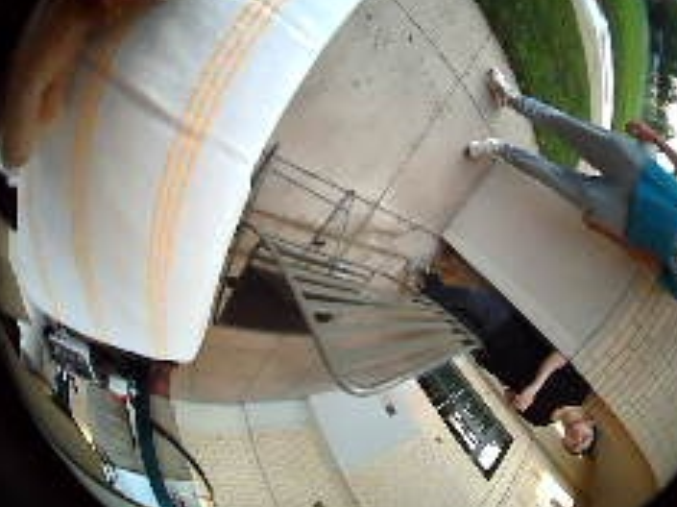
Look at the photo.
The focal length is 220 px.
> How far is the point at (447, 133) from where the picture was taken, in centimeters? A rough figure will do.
95
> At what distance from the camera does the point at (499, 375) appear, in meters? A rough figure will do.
0.98
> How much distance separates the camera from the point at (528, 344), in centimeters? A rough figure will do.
88
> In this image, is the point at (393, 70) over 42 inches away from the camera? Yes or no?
No.
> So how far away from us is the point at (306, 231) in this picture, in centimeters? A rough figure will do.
108
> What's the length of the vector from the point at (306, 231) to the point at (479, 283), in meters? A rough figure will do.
1.28
